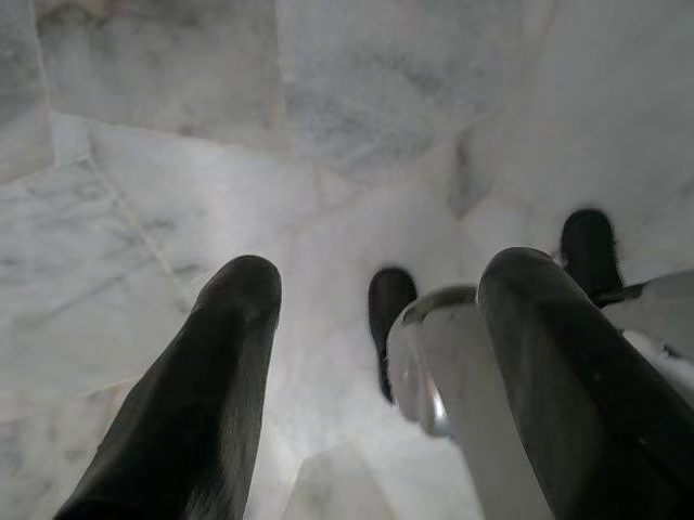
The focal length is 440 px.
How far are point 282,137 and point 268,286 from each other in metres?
0.508

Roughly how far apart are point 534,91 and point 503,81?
0.042m

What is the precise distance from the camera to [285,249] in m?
0.595

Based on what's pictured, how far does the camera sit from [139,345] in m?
0.613

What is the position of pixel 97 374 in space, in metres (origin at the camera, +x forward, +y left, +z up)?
(0.616, 0.360, -0.161)

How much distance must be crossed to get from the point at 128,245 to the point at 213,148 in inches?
7.03

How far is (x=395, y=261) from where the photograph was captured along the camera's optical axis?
59.6 cm

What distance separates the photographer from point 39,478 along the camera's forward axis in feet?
2.089

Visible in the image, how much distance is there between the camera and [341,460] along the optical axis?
63.8 cm

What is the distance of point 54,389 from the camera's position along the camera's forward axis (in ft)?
2.063

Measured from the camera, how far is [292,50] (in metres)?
0.554

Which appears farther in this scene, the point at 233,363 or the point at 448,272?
the point at 448,272

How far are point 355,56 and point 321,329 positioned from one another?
1.206 feet

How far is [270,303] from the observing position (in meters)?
0.096

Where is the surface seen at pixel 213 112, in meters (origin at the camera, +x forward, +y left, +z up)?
(0.560, 0.175, 0.196)

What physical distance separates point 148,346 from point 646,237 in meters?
0.709

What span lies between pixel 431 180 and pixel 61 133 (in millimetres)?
495

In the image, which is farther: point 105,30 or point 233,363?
point 105,30

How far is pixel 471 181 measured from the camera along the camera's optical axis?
1.901ft

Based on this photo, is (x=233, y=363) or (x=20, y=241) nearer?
(x=233, y=363)

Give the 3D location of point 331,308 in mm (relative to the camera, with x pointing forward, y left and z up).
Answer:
(604, 23, -64)
